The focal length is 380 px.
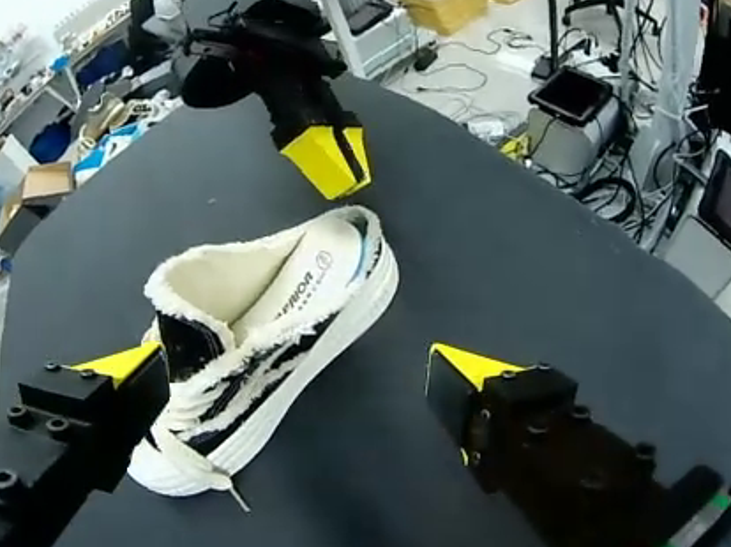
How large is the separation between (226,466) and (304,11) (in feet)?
1.01

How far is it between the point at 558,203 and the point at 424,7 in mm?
2132

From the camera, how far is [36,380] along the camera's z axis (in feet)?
0.18

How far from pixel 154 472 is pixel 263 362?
12.1 centimetres

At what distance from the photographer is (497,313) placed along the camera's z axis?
249 millimetres

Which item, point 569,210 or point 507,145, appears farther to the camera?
point 507,145

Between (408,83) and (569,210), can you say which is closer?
(569,210)

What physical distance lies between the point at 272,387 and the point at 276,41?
20.7 centimetres

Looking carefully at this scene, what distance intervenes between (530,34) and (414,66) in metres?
0.77

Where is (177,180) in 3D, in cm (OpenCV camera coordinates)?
(-24.6, -11.9, 43.5)

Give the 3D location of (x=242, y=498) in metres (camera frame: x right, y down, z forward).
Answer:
(-0.076, 0.162, 0.218)

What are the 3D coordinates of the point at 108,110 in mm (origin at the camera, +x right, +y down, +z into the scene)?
(-873, -546, 968)

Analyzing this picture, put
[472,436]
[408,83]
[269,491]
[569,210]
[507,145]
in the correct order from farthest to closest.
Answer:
[408,83] > [507,145] > [569,210] > [269,491] > [472,436]

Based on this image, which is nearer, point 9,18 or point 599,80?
point 599,80

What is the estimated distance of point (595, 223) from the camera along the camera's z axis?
0.26 m

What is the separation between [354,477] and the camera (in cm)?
21.5

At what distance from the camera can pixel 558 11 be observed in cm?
170.8

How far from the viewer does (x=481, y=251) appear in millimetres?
276

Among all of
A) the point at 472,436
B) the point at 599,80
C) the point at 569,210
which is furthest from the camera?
the point at 599,80

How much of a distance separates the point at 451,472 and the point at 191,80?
0.30 meters

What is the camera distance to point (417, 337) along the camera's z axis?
0.26m

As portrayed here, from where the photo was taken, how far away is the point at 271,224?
0.35 m

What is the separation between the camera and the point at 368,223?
0.845 ft
